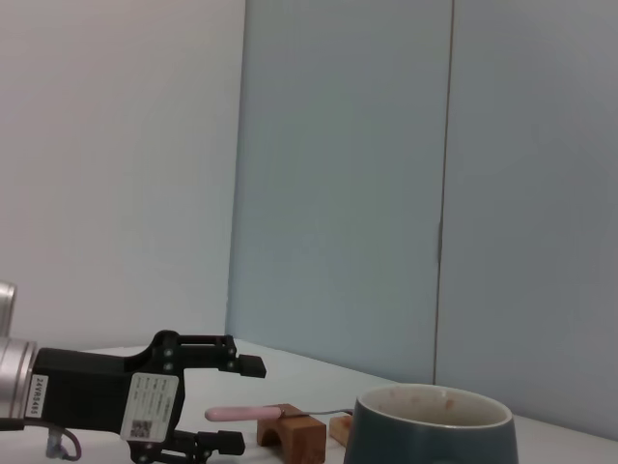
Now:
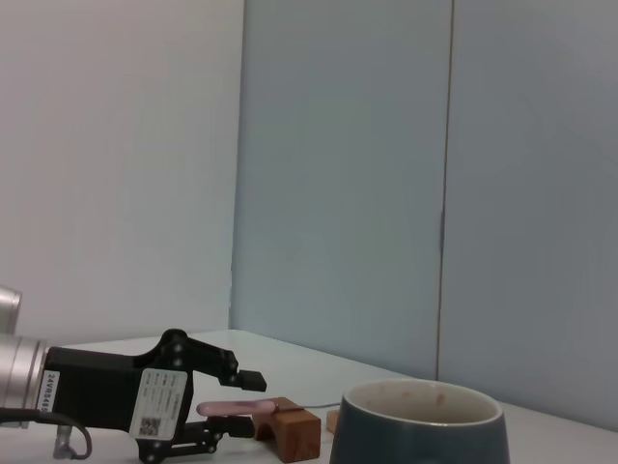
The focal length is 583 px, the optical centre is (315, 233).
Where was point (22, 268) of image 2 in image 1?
[21, 274]
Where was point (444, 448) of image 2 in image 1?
[458, 449]
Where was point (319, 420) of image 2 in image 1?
[324, 425]
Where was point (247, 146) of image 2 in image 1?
[246, 155]
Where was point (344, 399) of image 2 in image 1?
[358, 403]
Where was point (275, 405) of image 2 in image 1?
[281, 411]
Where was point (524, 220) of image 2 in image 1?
[522, 231]
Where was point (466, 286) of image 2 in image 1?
[464, 296]
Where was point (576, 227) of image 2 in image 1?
[573, 239]
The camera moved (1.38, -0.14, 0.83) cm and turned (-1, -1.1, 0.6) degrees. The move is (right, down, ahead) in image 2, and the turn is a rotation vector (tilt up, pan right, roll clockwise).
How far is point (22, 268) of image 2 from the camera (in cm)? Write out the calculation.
Same point in image 1: (21, 274)
Lens distortion: small
Corrected for the turn = (21, 274) rotated by (1, 1.1, -0.6) degrees = (36, 266)
Shift in x = 36 − 22 = 14 px
Pixels from centre = 36 − 315 = -279 px
Depth = (focal length × move right − pixels from centre × move ahead) / shift = (583 × 1.38 − (-279) × 0.83) / 14 = (804.54 − (-231.57)) / 14 = 1036.11 / 14 = 74.0 cm
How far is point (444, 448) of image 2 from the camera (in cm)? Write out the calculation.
Same point in image 1: (458, 449)
Lens distortion: small
Corrected for the turn = (458, 449) rotated by (1, 1.1, -0.6) degrees = (471, 437)
Shift in x = 471 − 444 = 27 px
Pixels from centre = 471 − 315 = 156 px
Depth = (focal length × move right − pixels from centre × move ahead) / shift = (583 × 1.38 − 156 × 0.83) / 27 = (804.54 − 129.48) / 27 = 675.06 / 27 = 25.0 cm
